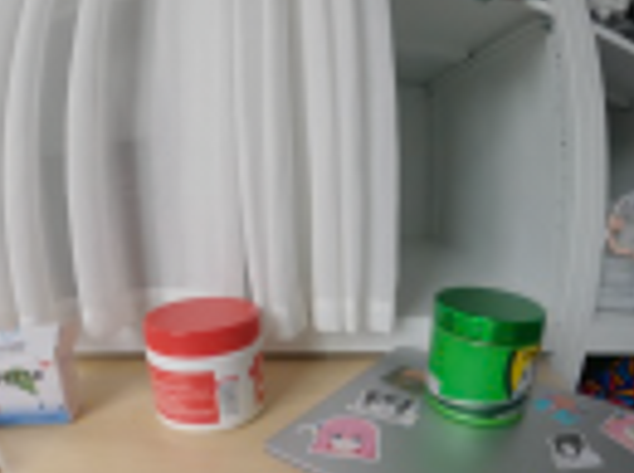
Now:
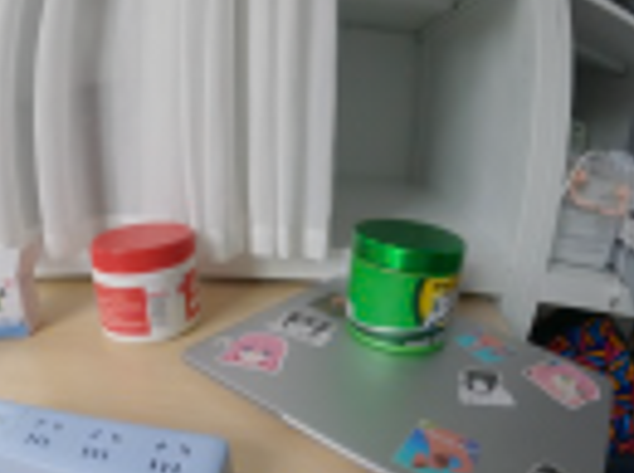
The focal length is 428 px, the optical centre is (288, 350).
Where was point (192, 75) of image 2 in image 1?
[250, 133]
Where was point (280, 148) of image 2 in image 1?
[344, 215]
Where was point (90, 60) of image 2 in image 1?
[124, 114]
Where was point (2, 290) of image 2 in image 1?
[38, 371]
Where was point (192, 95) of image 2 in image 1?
[251, 155]
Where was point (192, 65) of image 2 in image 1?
[249, 122]
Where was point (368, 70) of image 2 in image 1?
hidden
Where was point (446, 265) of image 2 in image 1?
[531, 333]
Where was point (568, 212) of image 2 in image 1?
[607, 260]
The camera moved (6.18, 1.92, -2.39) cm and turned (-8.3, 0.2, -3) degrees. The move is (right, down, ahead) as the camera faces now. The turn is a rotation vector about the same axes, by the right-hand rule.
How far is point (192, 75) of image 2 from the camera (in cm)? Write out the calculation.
Match in image 1: (250, 133)
Lens distortion: too large to triangulate
Depth by eye ≈ 30.9 cm
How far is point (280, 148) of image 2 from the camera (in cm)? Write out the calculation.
Match in image 1: (344, 215)
Lens distortion: too large to triangulate
Depth by eye ≈ 35.6 cm
